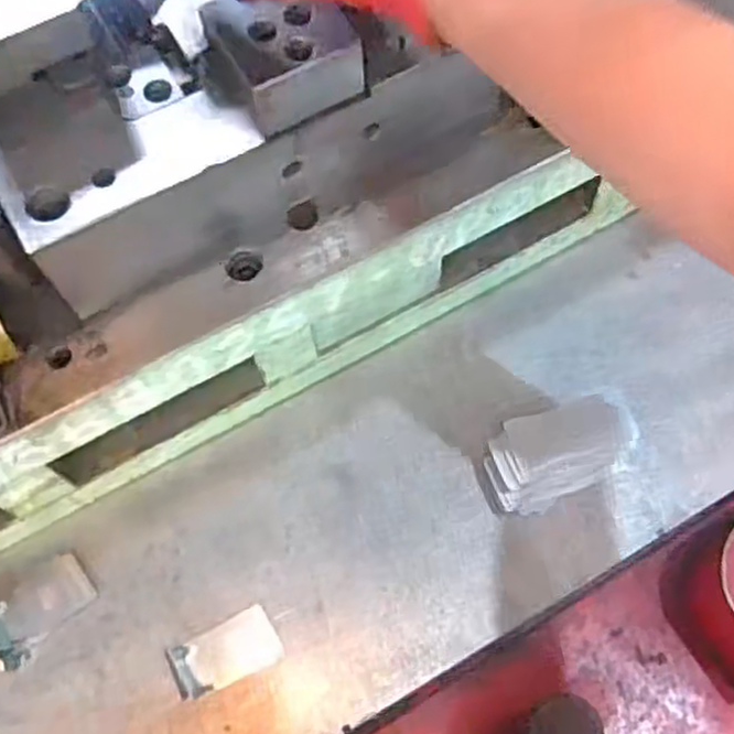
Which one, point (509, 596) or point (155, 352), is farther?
point (509, 596)

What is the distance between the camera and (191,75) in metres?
0.449

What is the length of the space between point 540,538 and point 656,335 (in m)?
0.176

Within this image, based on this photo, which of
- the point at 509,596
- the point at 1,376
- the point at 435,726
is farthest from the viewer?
the point at 435,726

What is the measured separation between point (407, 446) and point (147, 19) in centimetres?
30.1

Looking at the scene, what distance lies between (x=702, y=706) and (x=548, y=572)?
0.184 meters

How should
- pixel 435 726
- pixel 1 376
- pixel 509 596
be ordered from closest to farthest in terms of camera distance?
pixel 1 376
pixel 509 596
pixel 435 726

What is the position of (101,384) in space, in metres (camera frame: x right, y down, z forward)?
(-0.147, 0.011, 0.462)

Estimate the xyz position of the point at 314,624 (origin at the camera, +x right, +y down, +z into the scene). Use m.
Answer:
(-0.034, 0.171, 0.520)

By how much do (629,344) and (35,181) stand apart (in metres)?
0.402

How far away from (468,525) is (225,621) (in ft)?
0.575

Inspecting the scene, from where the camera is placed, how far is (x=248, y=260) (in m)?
0.489

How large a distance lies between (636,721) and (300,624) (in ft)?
0.906

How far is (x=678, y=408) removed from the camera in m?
0.568

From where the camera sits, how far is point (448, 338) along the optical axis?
60.7 centimetres

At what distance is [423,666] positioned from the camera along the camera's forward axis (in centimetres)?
50.8

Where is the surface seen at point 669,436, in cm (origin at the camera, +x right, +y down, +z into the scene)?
(21.9, 5.1, 56.4)

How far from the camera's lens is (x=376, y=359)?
60.5 cm

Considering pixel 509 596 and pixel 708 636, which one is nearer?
pixel 509 596

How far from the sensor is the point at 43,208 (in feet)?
1.390

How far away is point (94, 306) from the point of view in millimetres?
463

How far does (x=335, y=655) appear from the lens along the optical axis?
1.680 feet

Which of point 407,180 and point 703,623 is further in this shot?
point 703,623
